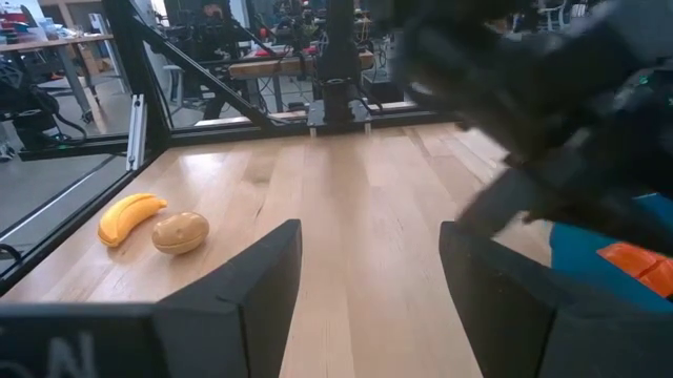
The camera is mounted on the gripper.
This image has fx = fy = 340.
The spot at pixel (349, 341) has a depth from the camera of 10.0 inches.
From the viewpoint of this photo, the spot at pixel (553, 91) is 5.2 inches away.
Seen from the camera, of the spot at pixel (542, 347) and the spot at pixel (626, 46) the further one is the spot at pixel (626, 46).
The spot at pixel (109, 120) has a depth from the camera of 141.1 inches.
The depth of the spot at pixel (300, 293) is 11.8 inches.
